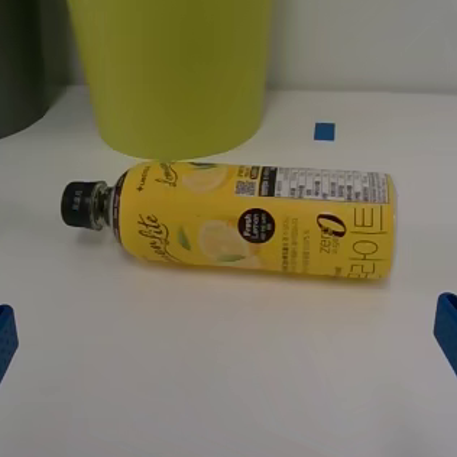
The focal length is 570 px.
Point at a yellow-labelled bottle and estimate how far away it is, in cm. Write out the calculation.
Pixel: (271, 219)
Endpoints: (63, 206), (393, 227)
Size in pixels = √((393 − 63)² + (227 − 206)²) = 331 px
Real size ≈ 20.2 cm
Depth = focal length × real size / size in pixels = 570 × 20.2 / 331 = 34.8 cm
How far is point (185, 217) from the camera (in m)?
0.330
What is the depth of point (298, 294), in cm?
33.9
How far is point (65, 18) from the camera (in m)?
0.613
